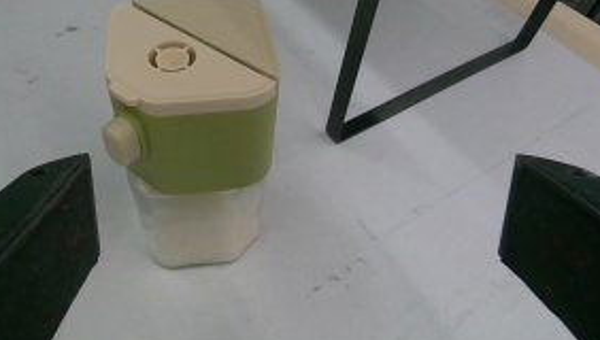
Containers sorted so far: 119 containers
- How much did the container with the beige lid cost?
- I can't tell its price from the photo.
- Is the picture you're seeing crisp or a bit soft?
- A bit soft and grainy.
- How far is the jar @ <190, 132> from where the picture was taken? (in millimetres)
- 154 mm
- Give me the depth of the surface at <269, 296>. (in millimetres)
- 237 mm
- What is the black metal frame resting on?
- The black metal frame is resting on a pale, flat surface.
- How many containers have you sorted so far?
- 119 containers
- If you stretched a string from the jar @ <190, 132> straight to the surface at <71, 175>, how long would it be? (in millimetres)
- 72 mm
